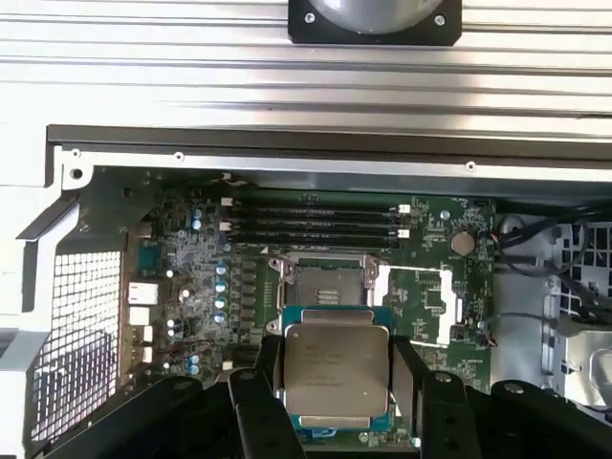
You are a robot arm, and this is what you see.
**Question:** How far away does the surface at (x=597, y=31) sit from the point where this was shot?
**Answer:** Approximately 0.347 meters.

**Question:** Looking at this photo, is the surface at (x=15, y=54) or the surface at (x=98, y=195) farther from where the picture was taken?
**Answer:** The surface at (x=15, y=54).

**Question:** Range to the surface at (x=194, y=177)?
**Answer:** Approximately 0.287 meters.

